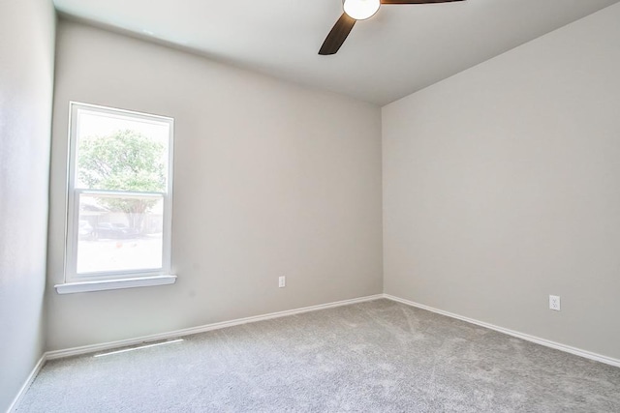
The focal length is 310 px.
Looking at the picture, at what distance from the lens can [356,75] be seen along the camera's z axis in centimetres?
339

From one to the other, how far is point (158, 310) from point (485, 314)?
121 inches

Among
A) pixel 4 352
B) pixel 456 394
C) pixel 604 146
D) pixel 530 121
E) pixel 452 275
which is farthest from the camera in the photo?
pixel 452 275

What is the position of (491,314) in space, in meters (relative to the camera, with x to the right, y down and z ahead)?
(1.75, 1.04, 2.96)

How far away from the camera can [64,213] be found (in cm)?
236

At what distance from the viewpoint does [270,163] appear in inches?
131

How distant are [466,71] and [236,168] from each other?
2612 mm

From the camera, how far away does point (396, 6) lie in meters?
2.27

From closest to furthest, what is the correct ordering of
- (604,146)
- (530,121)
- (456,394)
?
1. (456,394)
2. (604,146)
3. (530,121)

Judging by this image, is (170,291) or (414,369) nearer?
(414,369)

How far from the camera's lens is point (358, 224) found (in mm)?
3986

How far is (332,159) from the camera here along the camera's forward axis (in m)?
3.80

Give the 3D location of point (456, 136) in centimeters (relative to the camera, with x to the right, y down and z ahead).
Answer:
(160, -76, 334)

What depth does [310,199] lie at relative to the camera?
3.60m

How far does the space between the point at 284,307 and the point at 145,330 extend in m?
1.35

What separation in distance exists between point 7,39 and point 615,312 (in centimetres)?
405

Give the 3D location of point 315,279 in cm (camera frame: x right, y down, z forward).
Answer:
(6, 85, 361)

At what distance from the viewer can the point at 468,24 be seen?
248cm

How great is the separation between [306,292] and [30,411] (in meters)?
2.39

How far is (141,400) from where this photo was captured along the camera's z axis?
5.84 ft

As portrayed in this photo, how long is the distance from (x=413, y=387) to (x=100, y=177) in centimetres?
281

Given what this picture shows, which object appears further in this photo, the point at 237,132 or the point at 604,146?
the point at 237,132

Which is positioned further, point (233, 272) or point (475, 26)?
point (233, 272)
